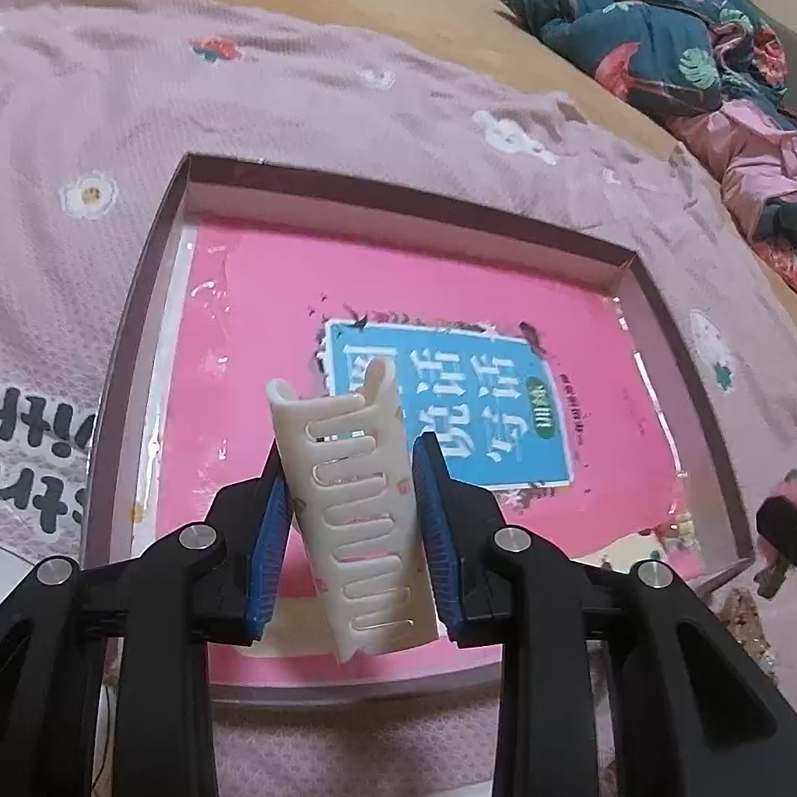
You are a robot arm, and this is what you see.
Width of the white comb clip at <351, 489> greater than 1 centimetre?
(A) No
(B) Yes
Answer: (B)
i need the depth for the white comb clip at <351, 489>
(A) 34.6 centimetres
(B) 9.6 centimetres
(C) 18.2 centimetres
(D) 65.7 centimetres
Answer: (B)
